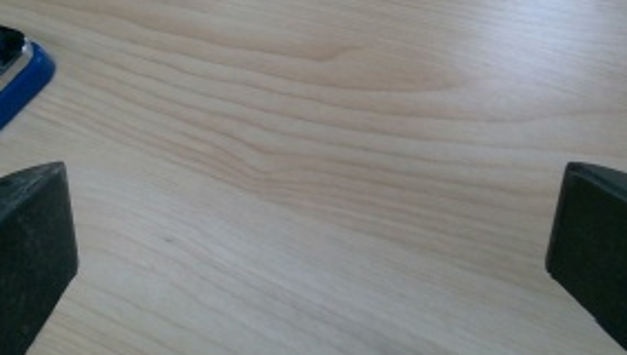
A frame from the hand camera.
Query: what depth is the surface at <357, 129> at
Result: Approximately 0.183 meters
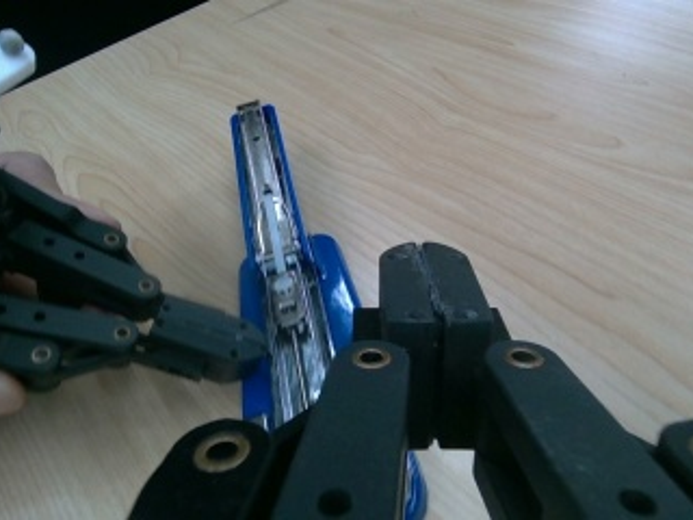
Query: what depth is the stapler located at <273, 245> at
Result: Approximately 0.203 meters
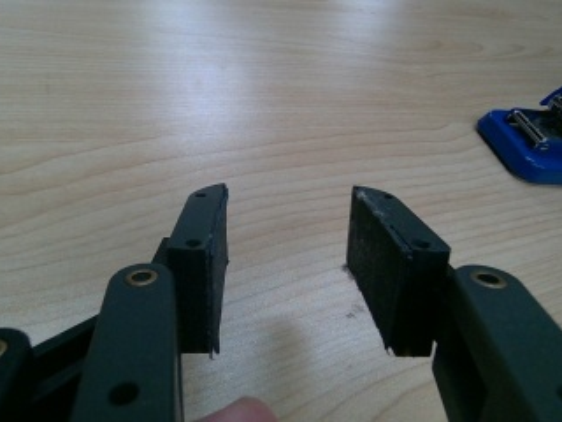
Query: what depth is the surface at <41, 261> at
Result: Approximately 0.112 meters
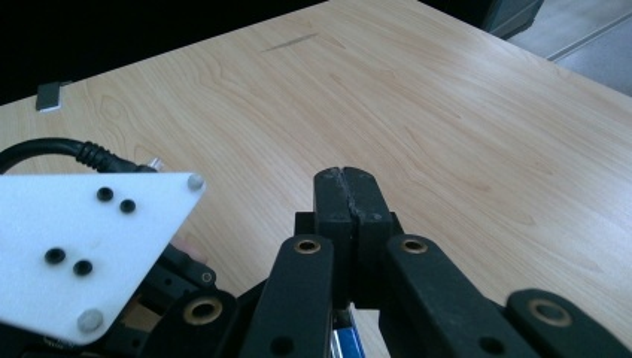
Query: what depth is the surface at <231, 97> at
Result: Approximately 0.354 meters
